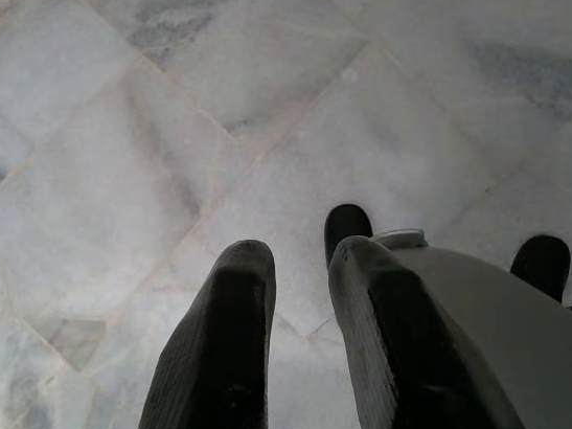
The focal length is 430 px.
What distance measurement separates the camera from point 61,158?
69.4cm

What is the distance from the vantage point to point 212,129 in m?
0.669

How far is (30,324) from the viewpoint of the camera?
2.311 ft

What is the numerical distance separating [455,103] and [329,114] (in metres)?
0.185

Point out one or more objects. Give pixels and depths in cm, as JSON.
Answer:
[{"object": "marble floor", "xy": [142, 99], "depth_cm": 67.8}]

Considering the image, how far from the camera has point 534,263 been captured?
2.047 feet

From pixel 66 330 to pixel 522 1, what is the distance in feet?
2.871

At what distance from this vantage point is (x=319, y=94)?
2.147ft

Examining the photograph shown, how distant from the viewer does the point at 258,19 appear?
66.1 centimetres

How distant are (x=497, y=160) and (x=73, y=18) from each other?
2.304 ft

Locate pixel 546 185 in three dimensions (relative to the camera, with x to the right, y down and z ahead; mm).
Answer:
(380, -42, 633)

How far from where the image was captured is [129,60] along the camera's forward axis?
0.679 meters

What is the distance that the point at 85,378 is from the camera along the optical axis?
0.697 metres

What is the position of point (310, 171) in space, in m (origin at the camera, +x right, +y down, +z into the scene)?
(0.037, -0.066, 0.657)

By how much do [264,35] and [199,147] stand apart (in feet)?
0.653
